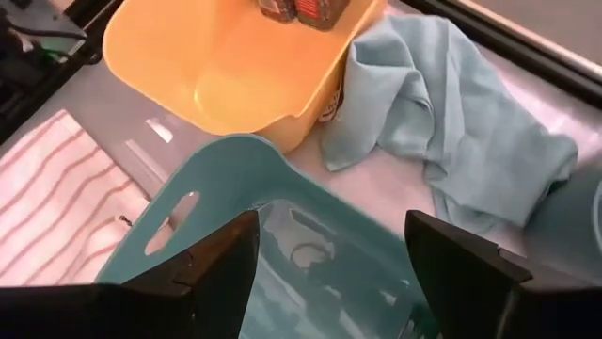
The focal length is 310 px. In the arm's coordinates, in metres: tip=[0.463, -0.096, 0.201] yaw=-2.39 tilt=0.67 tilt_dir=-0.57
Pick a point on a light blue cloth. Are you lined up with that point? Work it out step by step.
Light blue cloth: pixel (442, 141)
Going straight down, the gripper lands at: (356, 245)
Offset right in the image ≈ 0.082 m
Offset up in the image ≈ 0.088 m
Image right, in the arm's axes = (cos(yaw), sin(yaw)) = (cos(-2.39), sin(-2.39)) = (-0.731, -0.683)
Image up, in the arm's axes = (-sin(yaw), cos(yaw)) = (0.683, -0.731)
Move = offset right × image right + offset up × image up = 0.082 × (-0.731, -0.683) + 0.088 × (0.683, -0.731) = (0.000, -0.120) m
New position = tip + move = (0.463, -0.096) + (0.000, -0.120) = (0.463, -0.216) m
Length of the move = √(0.000² + (-0.120)²) = 0.120 m
Lined up (within 0.02 m)? 0.120 ≥ 0.02, so no
